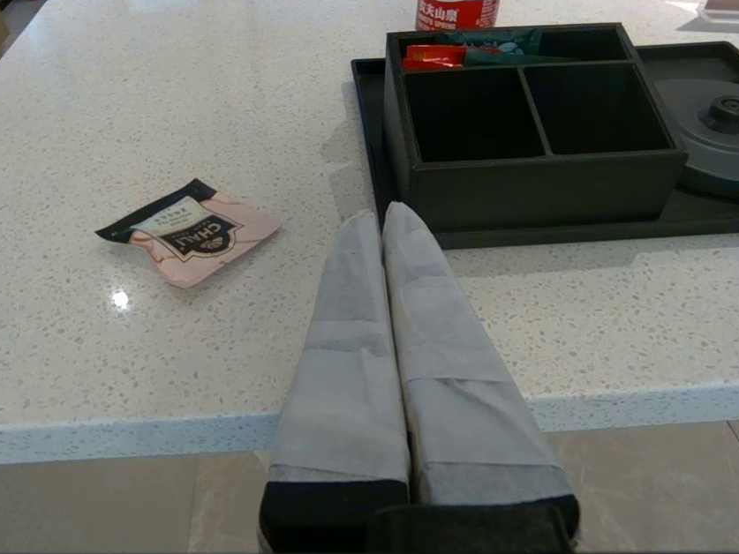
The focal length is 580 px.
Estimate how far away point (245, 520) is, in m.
1.082
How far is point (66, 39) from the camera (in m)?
0.603
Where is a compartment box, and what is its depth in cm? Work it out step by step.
Pixel: (532, 145)
Opposite edges: (531, 64), (538, 225)
Size in the image = sqrt((538 - 531)^2 + (225 - 64)^2) = 161 px
Real size: about 10.0 cm
Depth = focal length * real size / size in the image = 580 * 10.0 / 161 = 36.0 cm
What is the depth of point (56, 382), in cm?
31.0
